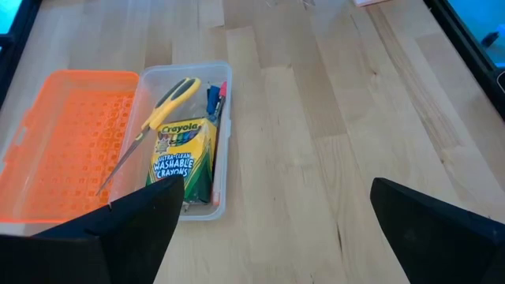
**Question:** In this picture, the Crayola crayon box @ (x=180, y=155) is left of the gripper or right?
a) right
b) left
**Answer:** b)

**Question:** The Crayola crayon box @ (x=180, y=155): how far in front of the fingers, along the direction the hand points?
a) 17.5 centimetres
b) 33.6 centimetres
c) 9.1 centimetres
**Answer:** a)

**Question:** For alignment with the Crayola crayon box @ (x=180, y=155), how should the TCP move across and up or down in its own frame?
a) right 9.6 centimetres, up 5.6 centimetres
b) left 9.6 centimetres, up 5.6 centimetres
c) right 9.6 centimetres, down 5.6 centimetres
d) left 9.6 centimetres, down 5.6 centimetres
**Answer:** d)

